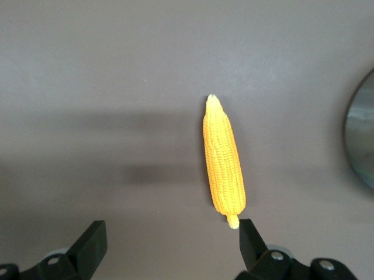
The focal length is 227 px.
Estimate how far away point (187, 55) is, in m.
0.331
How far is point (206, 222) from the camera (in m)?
0.380
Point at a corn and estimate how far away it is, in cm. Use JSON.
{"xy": [224, 163], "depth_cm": 31.5}
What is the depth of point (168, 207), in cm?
37.6
